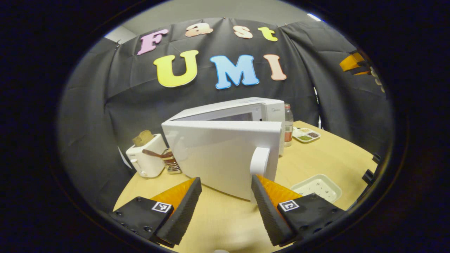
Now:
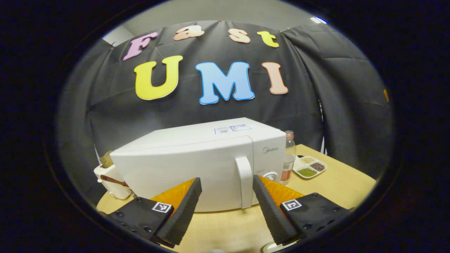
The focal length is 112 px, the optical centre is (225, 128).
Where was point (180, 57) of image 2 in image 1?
[196, 52]
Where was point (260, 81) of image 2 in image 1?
[263, 70]
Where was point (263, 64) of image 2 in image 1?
[264, 56]
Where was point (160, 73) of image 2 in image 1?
[179, 65]
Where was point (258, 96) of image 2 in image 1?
[262, 82]
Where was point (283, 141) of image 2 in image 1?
[282, 107]
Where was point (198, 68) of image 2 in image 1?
[212, 60]
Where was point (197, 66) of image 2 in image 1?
[211, 59]
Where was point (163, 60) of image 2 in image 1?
[181, 54]
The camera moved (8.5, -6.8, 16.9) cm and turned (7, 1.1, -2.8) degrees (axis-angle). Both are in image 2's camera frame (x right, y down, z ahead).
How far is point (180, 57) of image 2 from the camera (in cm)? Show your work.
Same point in image 1: (196, 52)
Lens distortion: too large to triangulate
Depth by eye ≈ 57.3 cm
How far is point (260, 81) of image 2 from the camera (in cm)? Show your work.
Same point in image 1: (263, 70)
Lens distortion: too large to triangulate
Depth by eye ≈ 70.5 cm
